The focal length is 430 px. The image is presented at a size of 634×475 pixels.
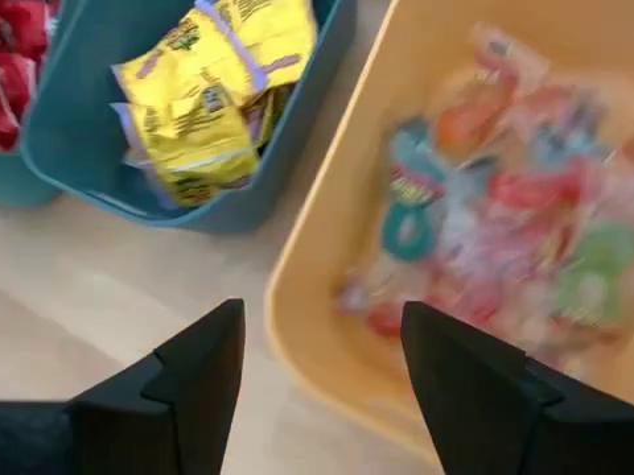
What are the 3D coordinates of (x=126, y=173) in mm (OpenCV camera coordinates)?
(-132, -44, 286)

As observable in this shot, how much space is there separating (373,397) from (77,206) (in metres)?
0.26

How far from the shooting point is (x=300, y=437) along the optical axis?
0.753ft

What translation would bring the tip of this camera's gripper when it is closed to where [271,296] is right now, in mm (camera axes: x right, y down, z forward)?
(-21, 3, 57)

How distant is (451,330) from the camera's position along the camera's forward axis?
0.289ft

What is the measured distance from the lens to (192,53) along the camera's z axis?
0.26 meters

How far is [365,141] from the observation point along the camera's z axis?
7.68 inches

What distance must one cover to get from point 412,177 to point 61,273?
259 millimetres

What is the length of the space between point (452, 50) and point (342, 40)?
63mm

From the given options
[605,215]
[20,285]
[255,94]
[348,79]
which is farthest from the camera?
[20,285]

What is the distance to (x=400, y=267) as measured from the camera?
224mm

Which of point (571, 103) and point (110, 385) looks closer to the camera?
point (110, 385)

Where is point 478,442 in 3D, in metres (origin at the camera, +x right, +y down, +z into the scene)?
(0.027, 0.035, 0.074)

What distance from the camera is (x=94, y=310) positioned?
28.7 centimetres

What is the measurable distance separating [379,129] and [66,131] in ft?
0.62

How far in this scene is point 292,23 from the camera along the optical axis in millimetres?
244

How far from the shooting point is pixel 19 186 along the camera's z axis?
0.939 ft

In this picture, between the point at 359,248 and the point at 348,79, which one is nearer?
the point at 359,248

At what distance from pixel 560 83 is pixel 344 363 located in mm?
179

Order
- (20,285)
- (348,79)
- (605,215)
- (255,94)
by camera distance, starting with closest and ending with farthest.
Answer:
(605,215) → (255,94) → (348,79) → (20,285)

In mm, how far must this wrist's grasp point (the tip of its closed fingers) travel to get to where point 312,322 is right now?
86

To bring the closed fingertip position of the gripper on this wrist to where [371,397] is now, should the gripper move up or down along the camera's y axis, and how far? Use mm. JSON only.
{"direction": "down", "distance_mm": 47}

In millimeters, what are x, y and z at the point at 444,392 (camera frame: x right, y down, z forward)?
(25, 31, 86)

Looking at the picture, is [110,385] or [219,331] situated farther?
[219,331]

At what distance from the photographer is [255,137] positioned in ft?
0.84

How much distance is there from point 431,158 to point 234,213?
0.333 feet

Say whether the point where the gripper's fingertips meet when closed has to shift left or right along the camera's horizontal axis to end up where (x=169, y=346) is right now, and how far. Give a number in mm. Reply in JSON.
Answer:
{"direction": "left", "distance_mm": 29}
